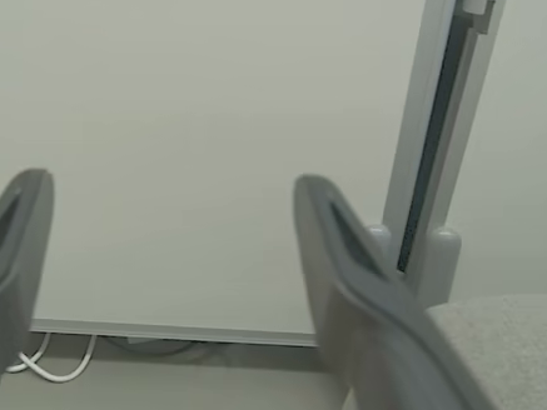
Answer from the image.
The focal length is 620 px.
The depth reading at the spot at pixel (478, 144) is 69.9 centimetres.
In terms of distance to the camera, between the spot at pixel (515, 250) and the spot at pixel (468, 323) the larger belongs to the spot at pixel (515, 250).
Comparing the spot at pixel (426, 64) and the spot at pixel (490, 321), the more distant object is the spot at pixel (426, 64).
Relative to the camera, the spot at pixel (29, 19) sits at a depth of 57.8 centimetres.
